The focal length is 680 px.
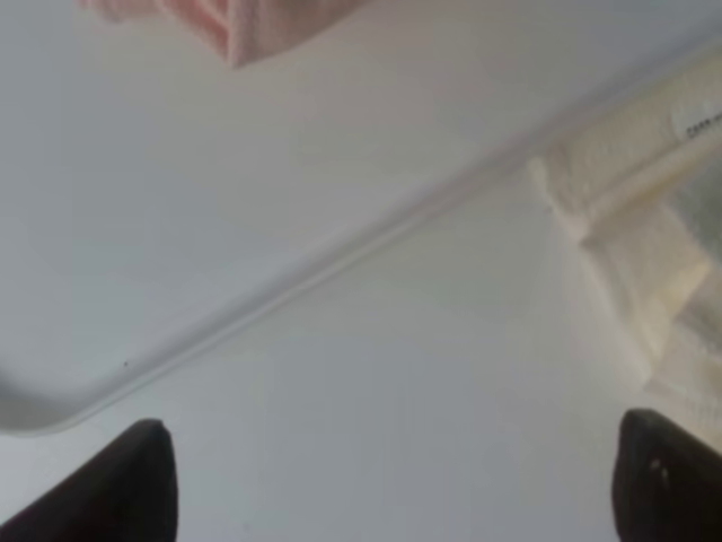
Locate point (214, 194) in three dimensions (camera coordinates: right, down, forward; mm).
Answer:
(-43, -22, 205)

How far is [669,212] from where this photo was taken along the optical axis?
0.21 m

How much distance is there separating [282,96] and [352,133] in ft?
0.07

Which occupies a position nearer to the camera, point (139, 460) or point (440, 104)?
point (139, 460)

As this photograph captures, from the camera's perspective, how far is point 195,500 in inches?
8.79

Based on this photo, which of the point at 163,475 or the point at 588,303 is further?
the point at 588,303

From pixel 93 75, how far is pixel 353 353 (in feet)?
0.37

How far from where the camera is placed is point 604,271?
210 mm

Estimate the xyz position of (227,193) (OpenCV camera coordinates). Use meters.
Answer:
(-0.039, -0.022, 0.205)

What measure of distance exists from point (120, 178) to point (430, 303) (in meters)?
0.10

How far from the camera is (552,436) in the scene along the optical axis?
0.22 meters

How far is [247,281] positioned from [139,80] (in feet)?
0.22

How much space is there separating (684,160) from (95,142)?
17.3 centimetres

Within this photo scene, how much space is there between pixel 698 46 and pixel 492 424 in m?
0.13

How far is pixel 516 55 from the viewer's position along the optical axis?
7.87 inches

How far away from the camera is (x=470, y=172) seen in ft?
0.68

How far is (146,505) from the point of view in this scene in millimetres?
98

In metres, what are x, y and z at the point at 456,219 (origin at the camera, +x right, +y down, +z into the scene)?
(0.030, -0.015, 0.209)

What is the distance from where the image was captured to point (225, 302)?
0.697ft

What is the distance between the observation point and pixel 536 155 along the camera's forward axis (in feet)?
0.68

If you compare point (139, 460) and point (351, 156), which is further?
point (351, 156)
